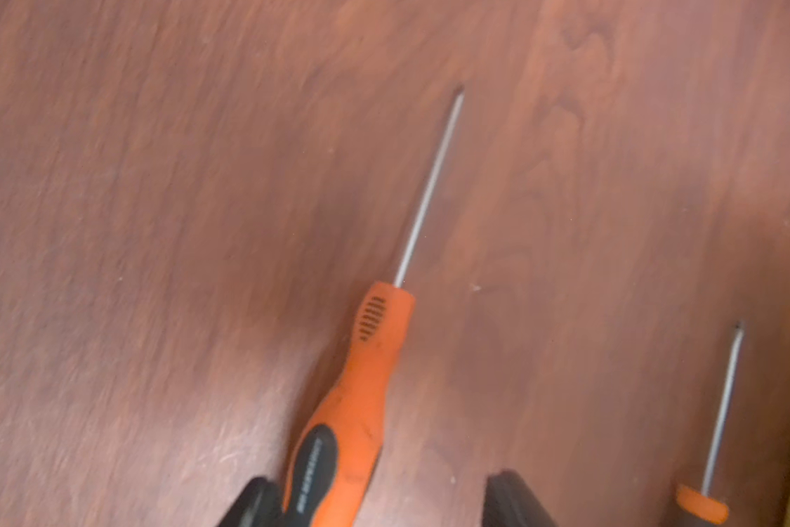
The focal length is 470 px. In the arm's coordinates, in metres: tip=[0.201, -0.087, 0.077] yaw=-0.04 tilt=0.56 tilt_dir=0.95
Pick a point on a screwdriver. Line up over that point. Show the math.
Screwdriver: pixel (329, 474)
Where the gripper would land: (332, 395)
Gap right in the image: about -0.003 m
Gap up in the image: about -0.018 m
Image right, in the arm's axes = (cos(yaw), sin(yaw)) = (cos(-0.04), sin(-0.04)) = (0.999, -0.040)
Image up, in the arm's axes = (-sin(yaw), cos(yaw)) = (0.040, 0.999)
Move = gap right * image right + gap up * image up = -0.003 * (0.999, -0.040) + (-0.018) * (0.040, 0.999) = (-0.004, -0.018) m
Target = tip + move = (0.201, -0.087) + (-0.004, -0.018) = (0.197, -0.105) m
Distance to move = sqrt((-0.004)^2 + (-0.018)^2) = 0.018 m
Lined up before moving (within 0.02 m)? 0.018 < 0.02, so yes
